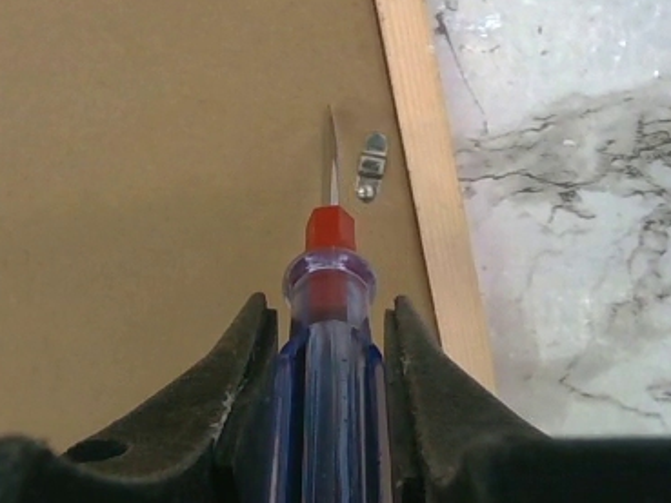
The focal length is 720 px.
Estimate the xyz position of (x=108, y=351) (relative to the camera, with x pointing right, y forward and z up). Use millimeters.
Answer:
(-79, 253, -35)

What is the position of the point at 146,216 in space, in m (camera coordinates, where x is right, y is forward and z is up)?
(-0.064, 0.244, 0.012)

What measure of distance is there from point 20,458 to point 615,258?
23.6 cm

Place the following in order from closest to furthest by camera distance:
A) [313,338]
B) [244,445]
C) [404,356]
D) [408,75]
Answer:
[244,445] < [404,356] < [313,338] < [408,75]

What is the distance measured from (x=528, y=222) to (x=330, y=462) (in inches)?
6.22

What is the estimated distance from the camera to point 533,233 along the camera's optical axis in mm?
244

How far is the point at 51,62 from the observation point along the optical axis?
0.779 ft

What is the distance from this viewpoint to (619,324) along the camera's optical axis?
24.7 centimetres

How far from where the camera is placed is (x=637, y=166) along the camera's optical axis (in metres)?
0.24

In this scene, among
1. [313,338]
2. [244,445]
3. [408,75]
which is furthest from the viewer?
[408,75]

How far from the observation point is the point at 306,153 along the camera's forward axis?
9.41 inches

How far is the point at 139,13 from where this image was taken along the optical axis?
233mm

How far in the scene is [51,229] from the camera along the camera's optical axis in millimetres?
247

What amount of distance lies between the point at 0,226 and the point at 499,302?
0.568 feet

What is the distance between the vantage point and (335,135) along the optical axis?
0.780ft

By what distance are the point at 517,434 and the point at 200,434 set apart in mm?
35

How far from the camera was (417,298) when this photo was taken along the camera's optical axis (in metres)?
0.24

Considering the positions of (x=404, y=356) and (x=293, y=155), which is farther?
(x=293, y=155)

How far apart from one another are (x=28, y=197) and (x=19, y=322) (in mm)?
44

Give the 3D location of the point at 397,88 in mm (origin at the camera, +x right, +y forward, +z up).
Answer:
(20, 233, 54)

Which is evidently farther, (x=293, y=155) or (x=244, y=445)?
(x=293, y=155)

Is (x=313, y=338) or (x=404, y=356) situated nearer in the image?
(x=404, y=356)

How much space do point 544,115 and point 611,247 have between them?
0.05 m
